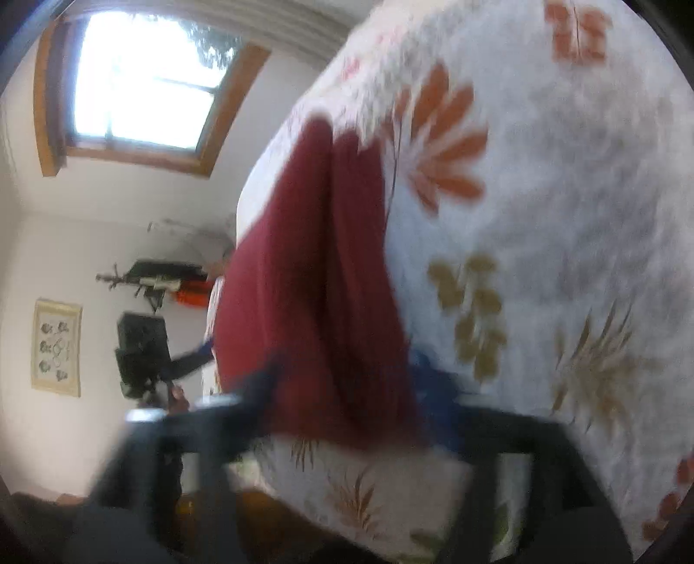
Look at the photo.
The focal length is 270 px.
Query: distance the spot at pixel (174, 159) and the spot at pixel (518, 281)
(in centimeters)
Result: 257.3 cm
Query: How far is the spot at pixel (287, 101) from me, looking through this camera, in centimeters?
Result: 151.9 cm
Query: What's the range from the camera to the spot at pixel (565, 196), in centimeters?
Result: 12.5 cm
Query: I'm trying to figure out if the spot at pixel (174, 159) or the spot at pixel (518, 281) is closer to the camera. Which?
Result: the spot at pixel (518, 281)
